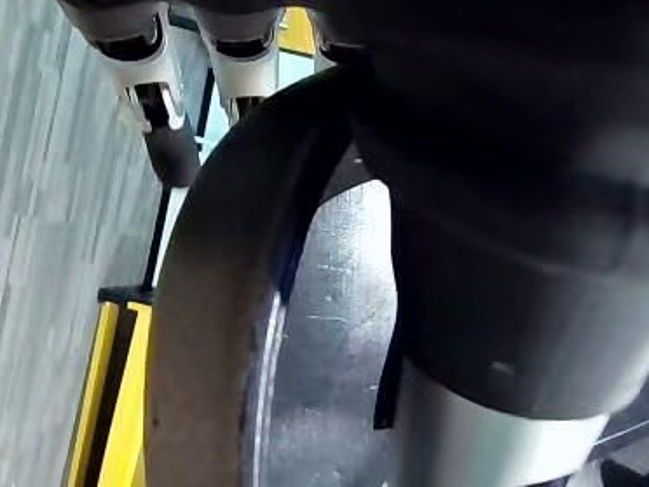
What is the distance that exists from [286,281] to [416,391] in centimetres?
2.7

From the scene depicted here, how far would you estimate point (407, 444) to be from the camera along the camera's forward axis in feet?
0.271

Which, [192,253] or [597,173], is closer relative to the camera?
[597,173]

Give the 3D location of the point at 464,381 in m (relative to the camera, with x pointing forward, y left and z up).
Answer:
(0.073, -0.020, -0.020)

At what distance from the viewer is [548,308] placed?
6.4 centimetres

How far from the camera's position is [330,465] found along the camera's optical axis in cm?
15.4

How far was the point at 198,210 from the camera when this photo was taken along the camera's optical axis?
0.314 feet

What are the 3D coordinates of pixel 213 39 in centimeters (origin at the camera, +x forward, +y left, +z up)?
(12.7, 2.6, 4.8)

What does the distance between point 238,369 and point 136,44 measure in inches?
3.16

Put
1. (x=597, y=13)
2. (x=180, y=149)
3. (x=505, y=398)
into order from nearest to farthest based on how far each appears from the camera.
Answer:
(x=597, y=13), (x=505, y=398), (x=180, y=149)

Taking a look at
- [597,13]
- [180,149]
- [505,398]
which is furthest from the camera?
[180,149]

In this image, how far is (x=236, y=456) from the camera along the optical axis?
8.4 cm

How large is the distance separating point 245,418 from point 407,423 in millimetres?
25

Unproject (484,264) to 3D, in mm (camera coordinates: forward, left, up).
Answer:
(64, -20, -3)

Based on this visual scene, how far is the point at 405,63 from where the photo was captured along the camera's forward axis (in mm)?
61

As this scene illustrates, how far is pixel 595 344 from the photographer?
0.219ft

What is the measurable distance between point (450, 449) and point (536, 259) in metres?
0.035

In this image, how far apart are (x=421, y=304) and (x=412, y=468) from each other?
30 millimetres

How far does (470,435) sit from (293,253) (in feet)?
0.127

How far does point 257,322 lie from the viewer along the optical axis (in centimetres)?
8.3

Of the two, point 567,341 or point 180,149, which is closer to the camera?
point 567,341

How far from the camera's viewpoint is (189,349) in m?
0.089
